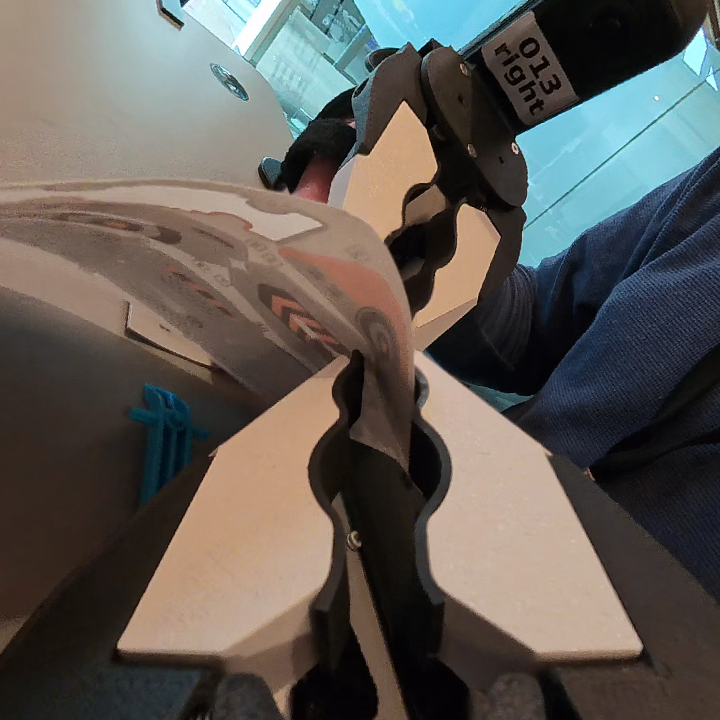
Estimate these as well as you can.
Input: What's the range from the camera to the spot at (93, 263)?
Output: 15.0 cm
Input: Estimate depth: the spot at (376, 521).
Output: 23.0 cm
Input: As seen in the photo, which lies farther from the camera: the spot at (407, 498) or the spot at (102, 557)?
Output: the spot at (407, 498)
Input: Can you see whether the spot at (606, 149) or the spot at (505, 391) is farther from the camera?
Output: the spot at (606, 149)
